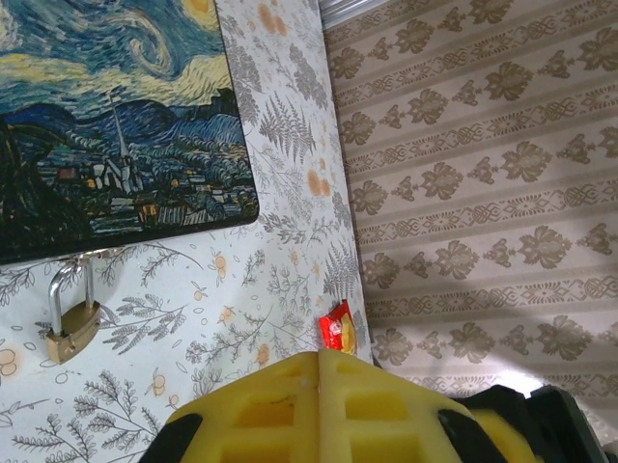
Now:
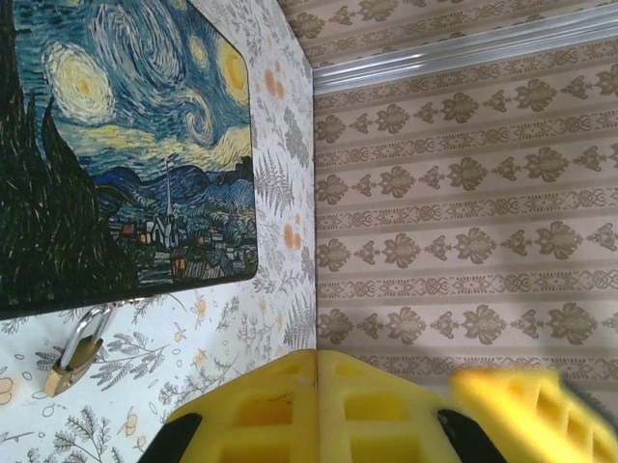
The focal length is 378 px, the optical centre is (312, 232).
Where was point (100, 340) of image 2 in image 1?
[96, 303]
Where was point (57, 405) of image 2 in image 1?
[70, 372]
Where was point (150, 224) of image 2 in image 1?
[98, 167]
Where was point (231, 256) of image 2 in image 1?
[220, 198]
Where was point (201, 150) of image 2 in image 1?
[158, 83]
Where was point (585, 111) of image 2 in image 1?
out of view
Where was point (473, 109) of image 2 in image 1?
[508, 3]
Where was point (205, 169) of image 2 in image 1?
[167, 103]
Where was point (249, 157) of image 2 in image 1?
[230, 90]
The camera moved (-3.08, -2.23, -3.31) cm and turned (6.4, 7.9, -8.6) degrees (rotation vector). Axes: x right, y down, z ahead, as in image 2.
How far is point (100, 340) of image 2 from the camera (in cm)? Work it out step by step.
In image 1: (96, 303)
Lens distortion: small
With the camera's turn undone = (96, 303) rotated by (-6.4, -7.9, 8.6) degrees = (1, 315)
Parallax in x = 1 - 100 = -99 px
Pixels from centre = 1 - 312 = -311 px
Depth = (focal length * move right - pixels from centre * move ahead) / parallax = (378 * (-3.08) - (-311) * (-3.31)) / (-99) = (-1164.24 - 1029.41) / (-99) = -2193.65 / (-99) = 22.2 cm
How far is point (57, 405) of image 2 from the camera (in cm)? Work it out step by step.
In image 1: (70, 372)
Lens distortion: small
With the camera's turn undone = (70, 372) rotated by (-6.4, -7.9, 8.6) degrees = (-51, 393)
Parallax in x = -51 - 57 = -108 px
Pixels from centre = -51 - 312 = -363 px
Depth = (focal length * move right - pixels from centre * move ahead) / parallax = (378 * (-3.08) - (-363) * (-3.31)) / (-108) = (-1164.24 - 1201.53) / (-108) = -2365.77 / (-108) = 21.9 cm
